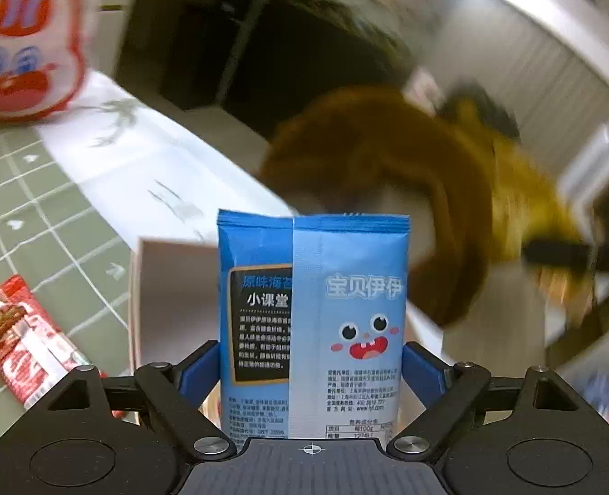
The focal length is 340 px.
What's the depth of point (573,165) in this frame? (in meters) Answer in a sentence.
Looking through the camera, point (573,165) is about 3.18m away.
Looking at this photo, what's the depth of point (454,104)? (in meters) Answer in a sentence.
Measured from the camera, point (454,104) is 1.65m away.
what's the gap in depth from point (43,203) to point (231,27)
(in meters) Answer in a sentence.
Along the optical axis, point (231,27) is offset behind point (43,203) by 1.59m.
